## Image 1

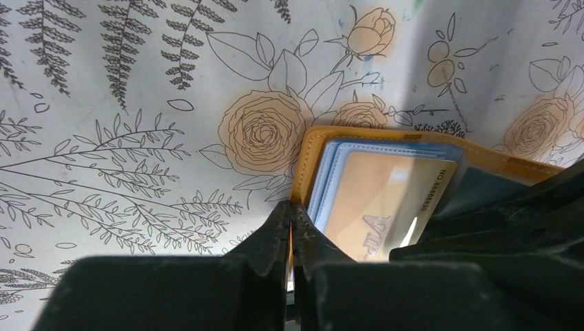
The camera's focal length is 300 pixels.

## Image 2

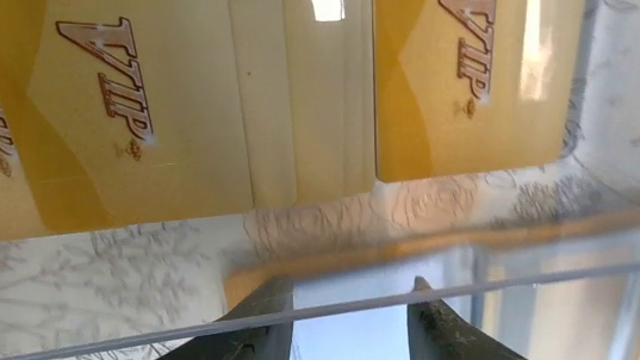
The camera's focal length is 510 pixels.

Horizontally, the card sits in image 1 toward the right.
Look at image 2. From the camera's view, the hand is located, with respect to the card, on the right.
